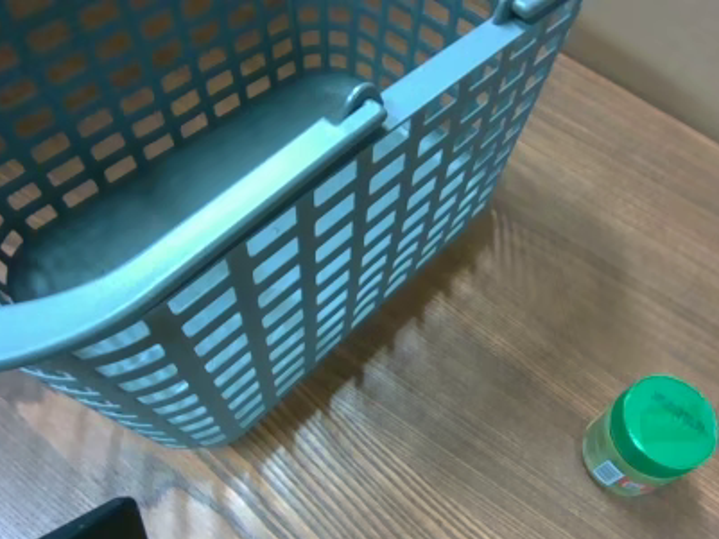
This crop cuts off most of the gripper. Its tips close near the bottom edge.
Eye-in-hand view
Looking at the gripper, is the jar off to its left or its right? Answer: right
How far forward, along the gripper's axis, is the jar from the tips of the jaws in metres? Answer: 0.233 m
